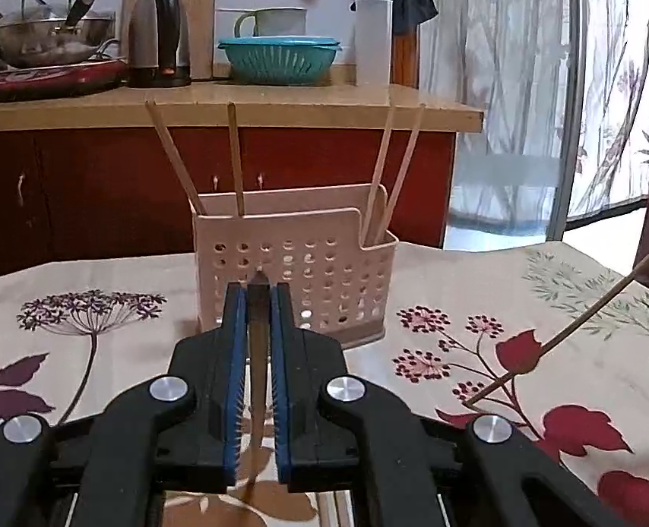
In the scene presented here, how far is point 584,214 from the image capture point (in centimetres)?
179.3

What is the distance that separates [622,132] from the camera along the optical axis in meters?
1.67

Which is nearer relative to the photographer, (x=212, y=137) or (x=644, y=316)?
(x=644, y=316)

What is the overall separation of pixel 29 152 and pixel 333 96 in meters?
0.55

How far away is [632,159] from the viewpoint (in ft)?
5.70

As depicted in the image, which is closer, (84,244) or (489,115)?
(84,244)

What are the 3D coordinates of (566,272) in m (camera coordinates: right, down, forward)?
(0.347, 0.026, 0.610)

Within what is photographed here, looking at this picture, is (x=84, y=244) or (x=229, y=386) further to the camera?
(x=84, y=244)

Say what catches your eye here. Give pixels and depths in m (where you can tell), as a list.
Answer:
- wooden chopstick (258, 346)
- red-fronted kitchen counter (184, 103): 0.669 m
- pink perforated utensil basket (296, 270): 0.392 m

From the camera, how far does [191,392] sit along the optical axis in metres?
0.08

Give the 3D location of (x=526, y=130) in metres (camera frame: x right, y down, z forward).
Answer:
(0.761, -0.456, 1.575)

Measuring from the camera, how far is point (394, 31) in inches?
42.64

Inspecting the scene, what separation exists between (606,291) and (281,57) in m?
0.78

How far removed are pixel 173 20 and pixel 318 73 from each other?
0.34 m

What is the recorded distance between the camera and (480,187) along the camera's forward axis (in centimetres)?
164.3

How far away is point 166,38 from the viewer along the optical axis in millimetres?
863

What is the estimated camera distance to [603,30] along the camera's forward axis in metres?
1.46
